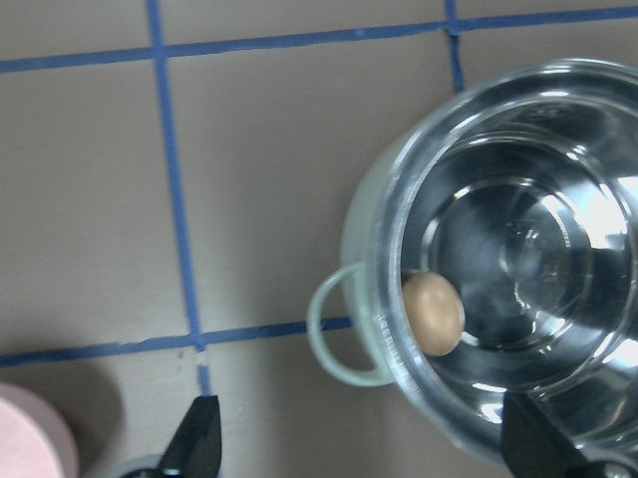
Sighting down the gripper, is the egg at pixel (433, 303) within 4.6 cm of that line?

No.

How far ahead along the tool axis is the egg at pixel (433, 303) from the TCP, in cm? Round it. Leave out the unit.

15

